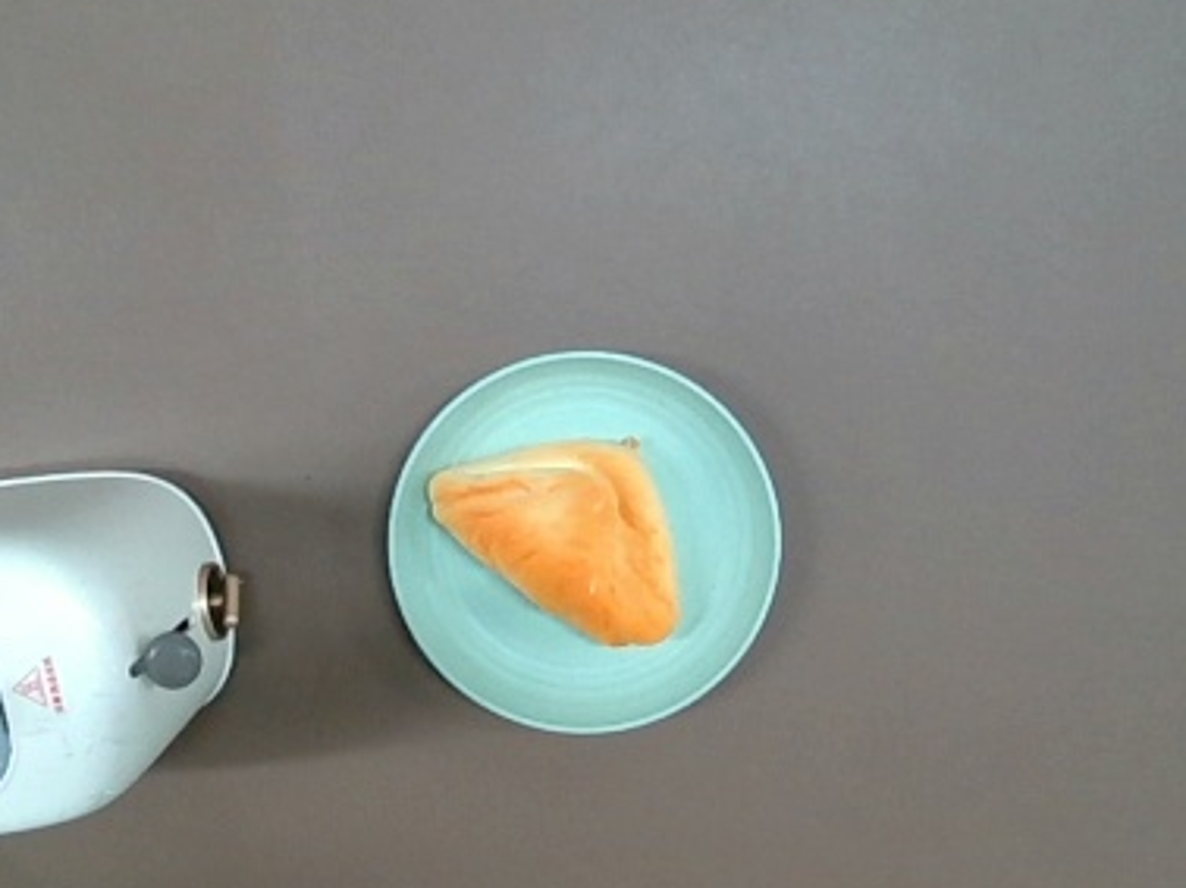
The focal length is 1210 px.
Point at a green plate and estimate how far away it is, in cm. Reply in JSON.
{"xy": [478, 657], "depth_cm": 63.8}
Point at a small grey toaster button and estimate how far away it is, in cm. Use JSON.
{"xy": [174, 663], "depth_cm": 50.1}
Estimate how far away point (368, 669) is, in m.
0.656
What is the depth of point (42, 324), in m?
0.623
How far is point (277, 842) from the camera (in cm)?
67.7
